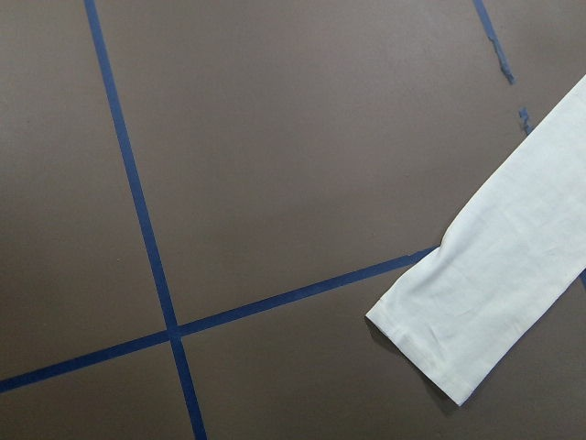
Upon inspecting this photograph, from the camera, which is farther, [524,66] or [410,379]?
[524,66]

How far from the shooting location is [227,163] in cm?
41.3

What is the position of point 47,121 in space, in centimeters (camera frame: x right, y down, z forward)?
(-23.4, -9.6, 40.4)

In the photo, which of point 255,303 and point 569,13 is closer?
point 255,303

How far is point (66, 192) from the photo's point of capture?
15.55 inches

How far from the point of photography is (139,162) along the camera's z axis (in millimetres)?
405

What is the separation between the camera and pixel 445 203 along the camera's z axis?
0.426 m

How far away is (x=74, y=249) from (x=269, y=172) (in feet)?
0.632

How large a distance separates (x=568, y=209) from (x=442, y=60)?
0.202 m

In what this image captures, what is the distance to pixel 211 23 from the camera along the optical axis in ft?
1.427

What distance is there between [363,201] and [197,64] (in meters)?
0.214

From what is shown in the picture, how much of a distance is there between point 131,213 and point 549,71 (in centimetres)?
46.2

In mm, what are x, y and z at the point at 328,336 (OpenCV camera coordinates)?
(32, 106, 395)

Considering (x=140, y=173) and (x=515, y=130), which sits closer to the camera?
(x=140, y=173)

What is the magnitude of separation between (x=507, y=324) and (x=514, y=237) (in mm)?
85

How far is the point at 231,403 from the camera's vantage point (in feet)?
1.241

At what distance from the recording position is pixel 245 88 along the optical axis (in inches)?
16.81

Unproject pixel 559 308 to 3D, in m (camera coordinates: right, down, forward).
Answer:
(0.263, 0.085, 0.418)

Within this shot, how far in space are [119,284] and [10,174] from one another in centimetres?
14.5

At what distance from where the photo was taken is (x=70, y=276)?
383mm

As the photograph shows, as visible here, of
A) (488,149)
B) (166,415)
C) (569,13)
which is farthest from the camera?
(569,13)

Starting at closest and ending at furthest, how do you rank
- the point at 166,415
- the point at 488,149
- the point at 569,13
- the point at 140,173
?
the point at 166,415 → the point at 140,173 → the point at 488,149 → the point at 569,13

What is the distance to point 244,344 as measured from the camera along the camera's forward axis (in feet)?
1.271
